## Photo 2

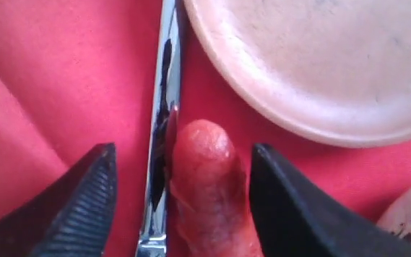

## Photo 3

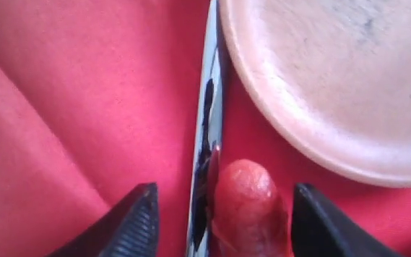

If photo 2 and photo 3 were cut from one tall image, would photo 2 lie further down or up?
down
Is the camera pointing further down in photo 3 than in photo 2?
no
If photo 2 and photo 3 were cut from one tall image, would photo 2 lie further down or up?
down
